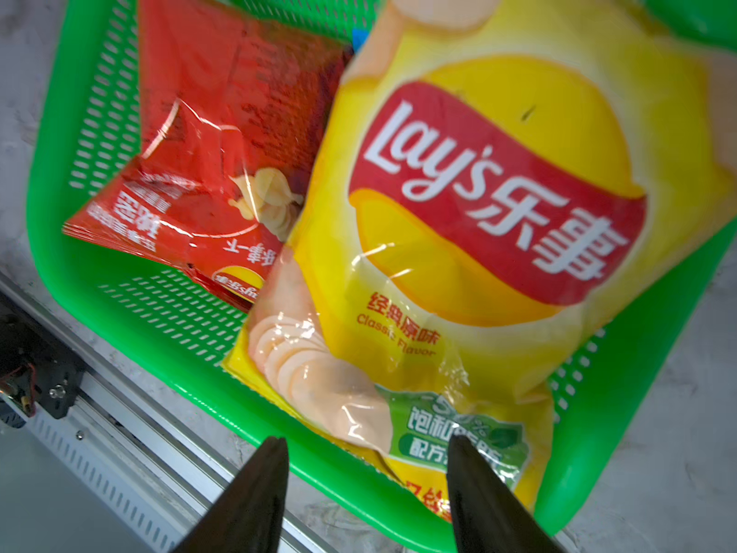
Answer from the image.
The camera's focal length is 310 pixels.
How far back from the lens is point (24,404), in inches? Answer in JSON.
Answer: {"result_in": 13.8}
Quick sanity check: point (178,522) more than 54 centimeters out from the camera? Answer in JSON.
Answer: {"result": false}
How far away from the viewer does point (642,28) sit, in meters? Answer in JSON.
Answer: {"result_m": 0.084}
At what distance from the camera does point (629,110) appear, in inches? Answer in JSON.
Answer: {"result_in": 3.2}
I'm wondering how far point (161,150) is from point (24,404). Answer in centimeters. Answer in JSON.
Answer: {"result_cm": 37.0}
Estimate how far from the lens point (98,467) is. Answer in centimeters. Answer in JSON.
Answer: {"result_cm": 34.3}
